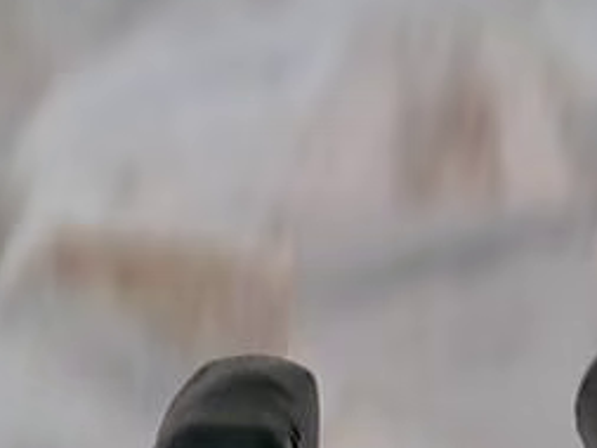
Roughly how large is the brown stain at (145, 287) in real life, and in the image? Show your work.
Physical size ≈ 25.5 cm
Edge pixels: (45, 265), (289, 319)
Size in the image = sqrt((289 - 45)^2 + (319 - 265)^2) = 250 px
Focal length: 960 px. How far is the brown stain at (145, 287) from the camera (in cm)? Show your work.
Distance = focal length * physical size / size in the image = 960 * 25.5 / 250 = 97.9 cm
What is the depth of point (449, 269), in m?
0.96
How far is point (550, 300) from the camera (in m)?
0.94
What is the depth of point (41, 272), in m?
0.95
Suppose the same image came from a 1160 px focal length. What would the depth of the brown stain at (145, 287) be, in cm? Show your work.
Distance = focal length * physical size / size in the image = 1160 * 25.5 / 250 = 118.3 cm
